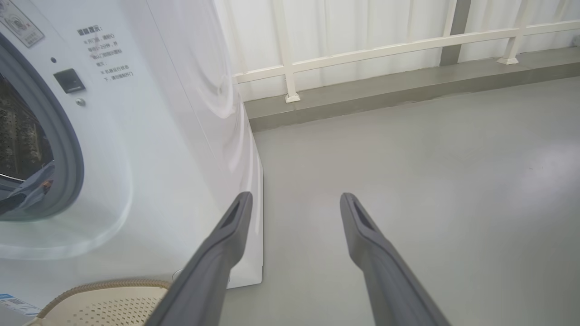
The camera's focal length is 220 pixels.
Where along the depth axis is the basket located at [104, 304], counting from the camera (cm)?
The camera is 43.5 cm from the basket located at [104, 304].

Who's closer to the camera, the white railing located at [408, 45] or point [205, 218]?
Point [205, 218] is nearer the lens.

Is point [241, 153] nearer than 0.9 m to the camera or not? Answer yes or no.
Yes.

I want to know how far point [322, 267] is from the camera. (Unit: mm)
The camera is 516 mm from point [322, 267].

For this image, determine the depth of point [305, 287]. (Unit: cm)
Roughly 48.7 cm.

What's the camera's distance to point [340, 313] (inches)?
Close to 17.2 in.

